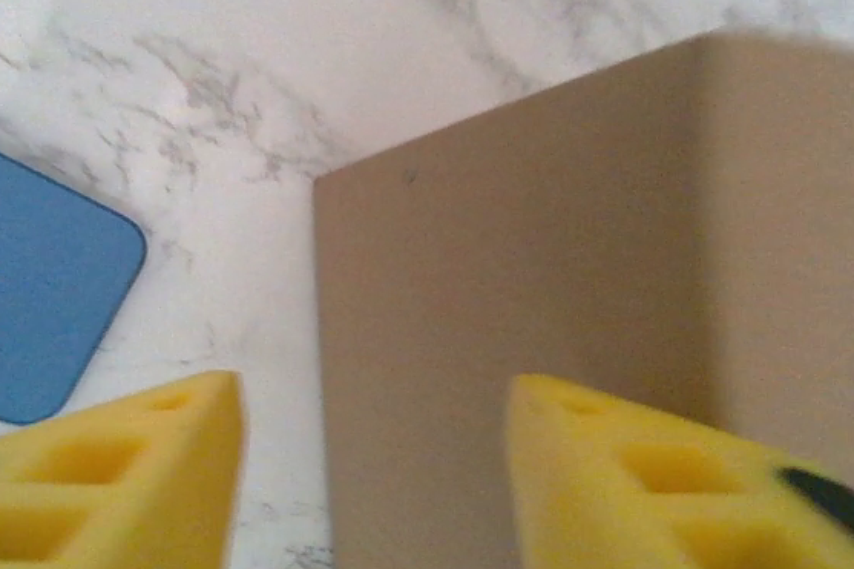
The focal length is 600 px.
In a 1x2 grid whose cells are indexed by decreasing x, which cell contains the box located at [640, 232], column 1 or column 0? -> column 0
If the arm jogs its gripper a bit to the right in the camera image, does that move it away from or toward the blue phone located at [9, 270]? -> away from
